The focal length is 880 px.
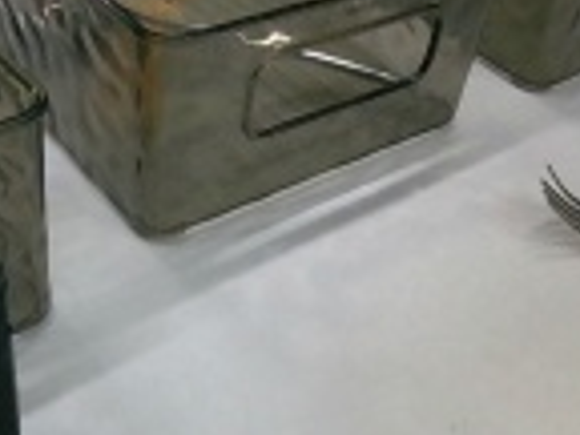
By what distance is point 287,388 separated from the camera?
25.1 centimetres

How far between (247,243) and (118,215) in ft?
0.15

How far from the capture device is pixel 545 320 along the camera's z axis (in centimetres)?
28.6

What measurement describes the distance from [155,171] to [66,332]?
0.182 feet

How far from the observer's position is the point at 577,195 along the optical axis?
0.34 meters

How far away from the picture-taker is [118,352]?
0.25 meters

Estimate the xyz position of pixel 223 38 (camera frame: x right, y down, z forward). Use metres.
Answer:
(-0.019, -0.050, 0.248)

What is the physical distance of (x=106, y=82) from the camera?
0.27 m

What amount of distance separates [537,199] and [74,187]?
0.562 ft

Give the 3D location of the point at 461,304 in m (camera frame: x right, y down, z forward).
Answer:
(0.056, 0.028, 0.286)

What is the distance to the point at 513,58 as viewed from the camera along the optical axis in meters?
0.39

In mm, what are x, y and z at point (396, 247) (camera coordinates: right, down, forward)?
(37, 11, 303)

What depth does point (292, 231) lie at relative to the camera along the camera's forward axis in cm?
30.2

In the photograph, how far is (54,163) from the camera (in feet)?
1.02

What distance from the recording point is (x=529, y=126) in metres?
0.37

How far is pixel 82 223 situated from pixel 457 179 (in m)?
0.14

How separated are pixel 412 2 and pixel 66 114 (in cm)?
12.4
